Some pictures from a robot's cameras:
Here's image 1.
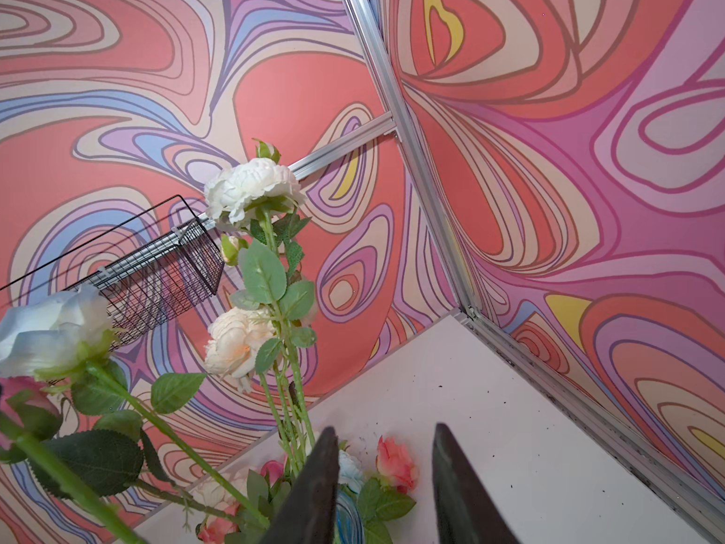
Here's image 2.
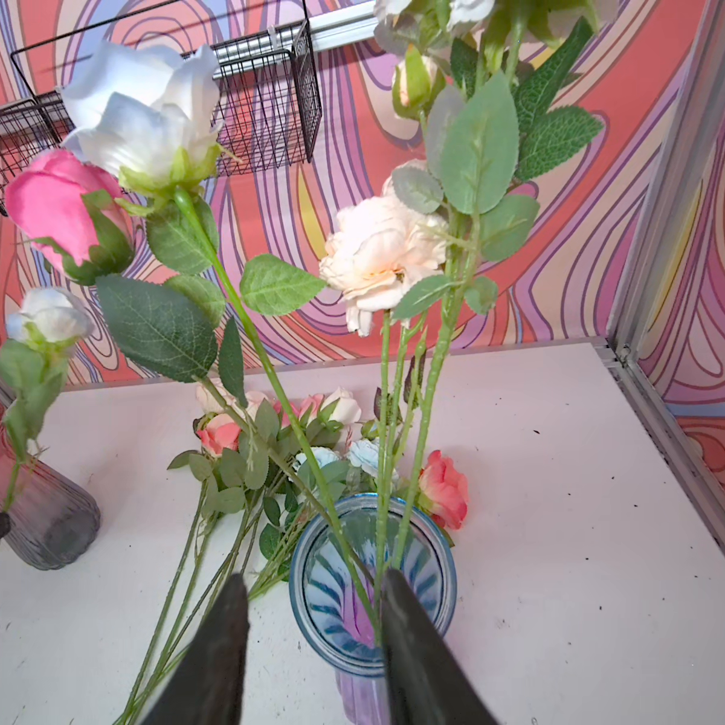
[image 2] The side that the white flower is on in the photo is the left.
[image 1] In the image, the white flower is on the left.
